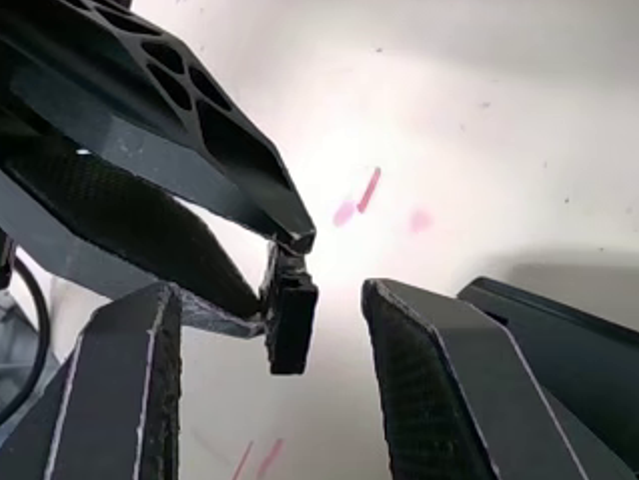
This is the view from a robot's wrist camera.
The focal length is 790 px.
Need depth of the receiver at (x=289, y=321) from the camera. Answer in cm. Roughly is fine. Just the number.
11

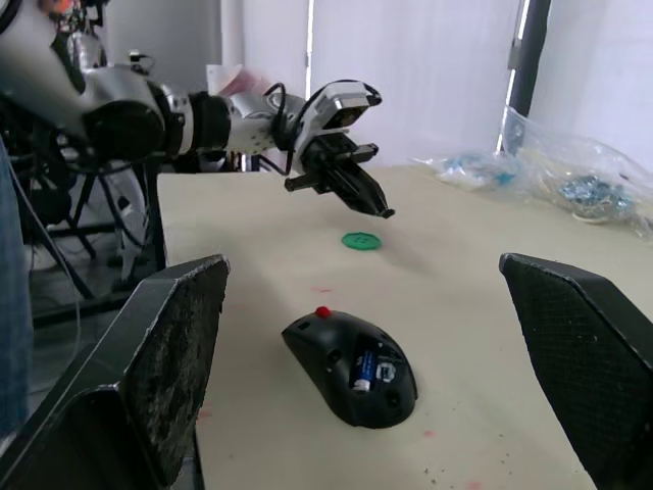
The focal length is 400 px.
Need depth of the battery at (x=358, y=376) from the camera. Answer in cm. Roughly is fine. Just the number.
25

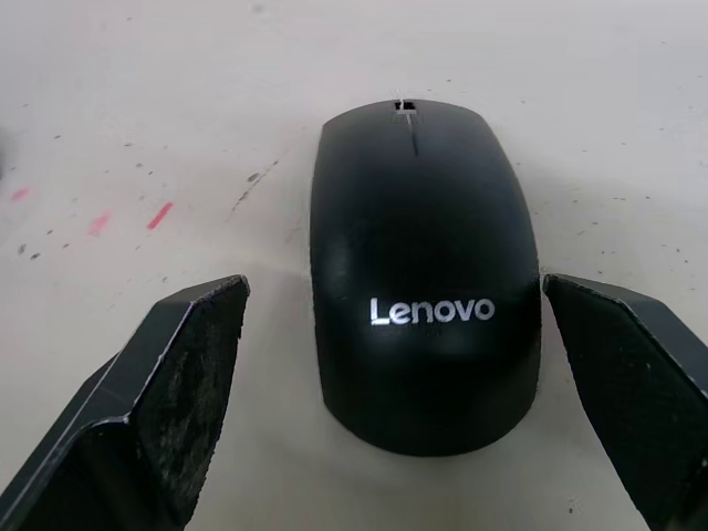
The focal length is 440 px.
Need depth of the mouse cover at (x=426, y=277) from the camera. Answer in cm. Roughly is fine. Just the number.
9

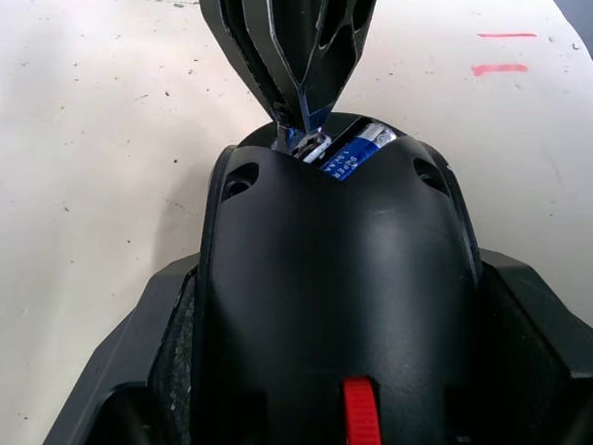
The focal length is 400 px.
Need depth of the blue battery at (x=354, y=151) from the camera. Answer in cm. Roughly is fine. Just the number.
9

